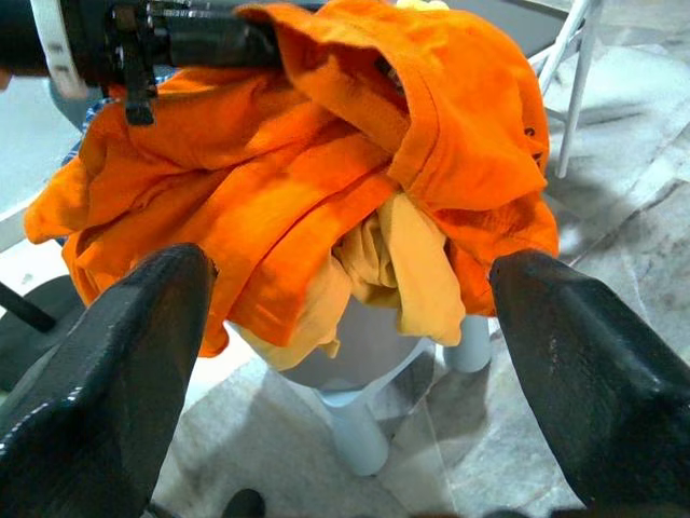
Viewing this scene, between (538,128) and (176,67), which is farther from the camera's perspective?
(538,128)

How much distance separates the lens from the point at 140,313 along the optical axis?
0.226ft

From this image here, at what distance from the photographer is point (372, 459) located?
2.274 feet

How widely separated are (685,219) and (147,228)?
107.9 cm

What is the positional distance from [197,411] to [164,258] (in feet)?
2.764

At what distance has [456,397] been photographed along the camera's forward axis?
781 millimetres

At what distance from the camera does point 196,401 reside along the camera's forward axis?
2.772ft

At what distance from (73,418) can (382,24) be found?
0.811 feet

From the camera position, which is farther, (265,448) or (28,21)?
(265,448)

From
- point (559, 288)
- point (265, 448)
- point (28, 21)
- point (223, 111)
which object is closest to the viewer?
point (559, 288)

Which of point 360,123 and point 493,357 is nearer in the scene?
point 360,123

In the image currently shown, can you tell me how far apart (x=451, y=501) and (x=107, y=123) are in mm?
708

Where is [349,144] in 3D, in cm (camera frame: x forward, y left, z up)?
(24.9, -0.2, 6.3)

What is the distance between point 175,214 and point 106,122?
63mm

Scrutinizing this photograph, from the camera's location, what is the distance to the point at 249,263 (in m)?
0.235

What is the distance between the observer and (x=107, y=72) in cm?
21.5

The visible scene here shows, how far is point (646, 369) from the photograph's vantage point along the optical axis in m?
0.058

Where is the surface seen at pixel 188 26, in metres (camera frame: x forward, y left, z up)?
(0.221, 0.081, 0.117)

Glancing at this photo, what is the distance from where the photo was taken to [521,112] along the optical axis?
265 millimetres

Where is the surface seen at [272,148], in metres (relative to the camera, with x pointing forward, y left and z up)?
(0.256, 0.044, 0.063)

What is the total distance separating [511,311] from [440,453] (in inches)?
28.52

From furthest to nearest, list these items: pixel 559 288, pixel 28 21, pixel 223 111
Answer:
pixel 223 111 > pixel 28 21 > pixel 559 288

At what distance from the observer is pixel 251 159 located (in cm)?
25.8
